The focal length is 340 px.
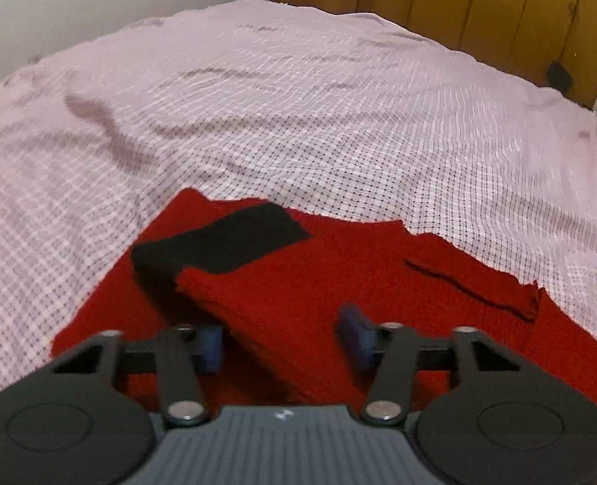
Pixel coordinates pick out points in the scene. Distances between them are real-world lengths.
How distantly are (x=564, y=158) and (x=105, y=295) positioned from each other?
68.1 centimetres

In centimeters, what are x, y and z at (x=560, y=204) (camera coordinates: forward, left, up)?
(33.4, -33.4, 4.6)

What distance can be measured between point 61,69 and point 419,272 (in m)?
0.618

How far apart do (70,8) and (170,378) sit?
6.657 ft

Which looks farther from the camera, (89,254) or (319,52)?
(319,52)

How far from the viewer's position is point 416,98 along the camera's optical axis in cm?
50.9

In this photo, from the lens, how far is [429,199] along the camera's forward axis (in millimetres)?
302

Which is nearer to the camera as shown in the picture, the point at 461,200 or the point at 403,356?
the point at 403,356

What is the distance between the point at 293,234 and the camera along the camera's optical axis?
0.182 metres

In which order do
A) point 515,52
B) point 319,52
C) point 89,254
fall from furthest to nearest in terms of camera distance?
point 515,52
point 319,52
point 89,254

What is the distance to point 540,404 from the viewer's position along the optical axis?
50mm

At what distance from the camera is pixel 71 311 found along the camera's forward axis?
17.8 cm

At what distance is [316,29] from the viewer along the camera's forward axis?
784 mm

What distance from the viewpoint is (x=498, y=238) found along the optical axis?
27.9 centimetres

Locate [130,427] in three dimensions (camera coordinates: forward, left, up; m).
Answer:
(0.048, 0.030, -0.033)

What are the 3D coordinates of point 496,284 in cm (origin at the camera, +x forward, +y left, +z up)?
(24.0, -16.1, -3.5)

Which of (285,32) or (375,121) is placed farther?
(285,32)

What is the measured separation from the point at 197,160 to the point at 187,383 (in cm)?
26.4

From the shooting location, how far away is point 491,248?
271 millimetres

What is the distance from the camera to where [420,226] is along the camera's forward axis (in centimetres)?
27.5

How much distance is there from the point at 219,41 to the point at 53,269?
585 mm

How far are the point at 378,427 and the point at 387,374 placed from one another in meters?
0.018

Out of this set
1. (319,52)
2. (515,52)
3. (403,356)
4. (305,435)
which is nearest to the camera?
(305,435)
